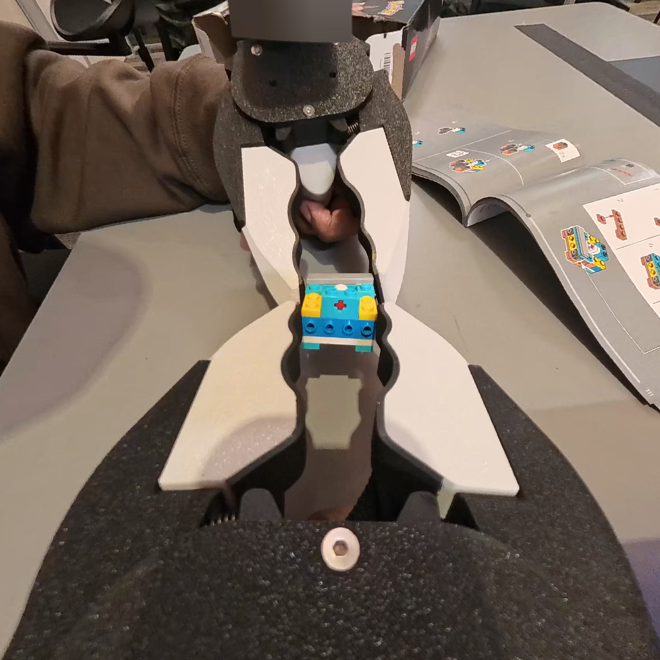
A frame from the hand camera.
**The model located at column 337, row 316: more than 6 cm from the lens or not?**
Yes.

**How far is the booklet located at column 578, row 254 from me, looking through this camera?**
19.4 cm.

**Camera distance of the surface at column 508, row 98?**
37.1 cm.

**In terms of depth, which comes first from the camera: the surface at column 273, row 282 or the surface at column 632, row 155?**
The surface at column 273, row 282.

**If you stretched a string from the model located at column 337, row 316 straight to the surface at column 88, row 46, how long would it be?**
53.6 cm.

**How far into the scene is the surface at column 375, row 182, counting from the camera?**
15.8 cm.

